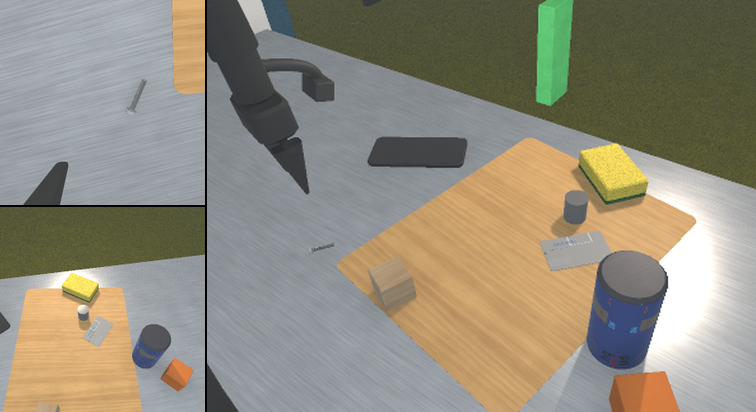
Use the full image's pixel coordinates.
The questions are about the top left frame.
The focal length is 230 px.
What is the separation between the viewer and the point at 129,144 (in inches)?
8.86

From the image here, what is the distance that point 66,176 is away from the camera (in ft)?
0.776

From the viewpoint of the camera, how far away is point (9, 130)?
0.218 metres

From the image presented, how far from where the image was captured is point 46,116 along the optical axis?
0.214 metres

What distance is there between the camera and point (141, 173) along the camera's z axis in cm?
23.7

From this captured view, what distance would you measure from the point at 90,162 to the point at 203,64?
0.461ft

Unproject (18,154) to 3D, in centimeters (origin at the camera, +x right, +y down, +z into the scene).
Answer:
(-8.1, 5.0, 22.7)

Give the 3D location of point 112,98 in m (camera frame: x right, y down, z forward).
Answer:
(0.009, -0.004, 0.208)

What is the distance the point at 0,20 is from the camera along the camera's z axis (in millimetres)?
184

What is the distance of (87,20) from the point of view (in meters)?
0.185

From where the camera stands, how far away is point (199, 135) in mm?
222

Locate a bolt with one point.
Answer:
(136, 99)
